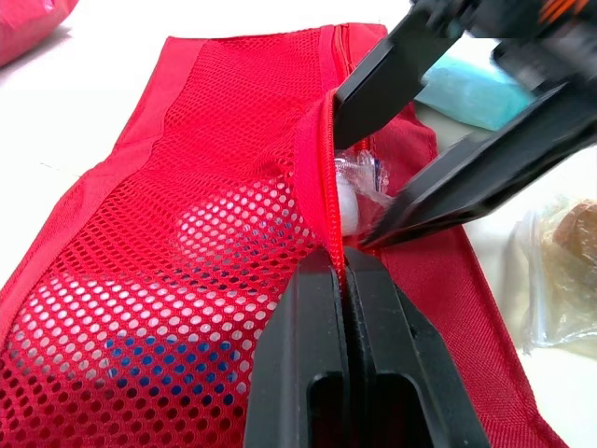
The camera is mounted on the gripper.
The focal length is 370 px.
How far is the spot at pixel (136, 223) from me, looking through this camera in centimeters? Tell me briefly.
About 13.7cm.
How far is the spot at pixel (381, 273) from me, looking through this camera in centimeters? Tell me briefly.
About 7.2cm.
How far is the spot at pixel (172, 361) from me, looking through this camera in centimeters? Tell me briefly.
About 9.7cm.
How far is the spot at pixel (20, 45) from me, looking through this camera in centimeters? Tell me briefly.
About 32.4cm.
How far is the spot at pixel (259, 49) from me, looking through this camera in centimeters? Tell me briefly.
About 24.1cm.
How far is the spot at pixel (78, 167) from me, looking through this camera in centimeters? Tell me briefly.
About 19.2cm.
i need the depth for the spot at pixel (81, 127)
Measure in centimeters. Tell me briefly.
About 22.5cm.
